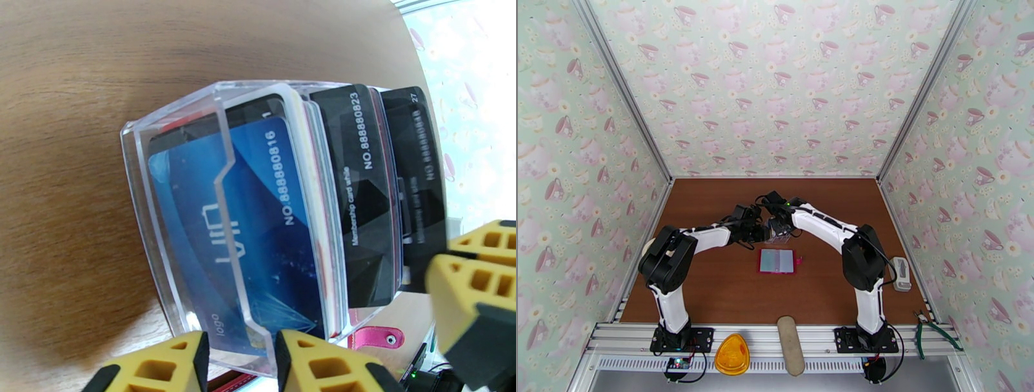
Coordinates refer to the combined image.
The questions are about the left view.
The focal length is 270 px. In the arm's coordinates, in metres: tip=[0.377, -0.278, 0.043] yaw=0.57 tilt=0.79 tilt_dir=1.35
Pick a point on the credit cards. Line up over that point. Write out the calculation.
Credit cards: pixel (245, 219)
Where the gripper would land: (253, 337)
Gap right in the picture ≈ -0.011 m
Gap up in the picture ≈ 0.044 m
Picture right, in the arm's axes = (cos(yaw), sin(yaw)) = (cos(0.57), sin(0.57)) = (0.842, 0.540)
Picture up, in the arm's axes = (-sin(yaw), cos(yaw)) = (-0.540, 0.842)
Move = gap right × picture right + gap up × picture up = -0.011 × (0.842, 0.540) + 0.044 × (-0.540, 0.842) = (-0.033, 0.031) m
Goal = tip + move = (0.377, -0.278) + (-0.033, 0.031) = (0.344, -0.247) m
Distance to move = √((-0.033)² + 0.031²) = 0.045 m
Lined up already (within 0.02 m)? 0.045 ≥ 0.02, so no
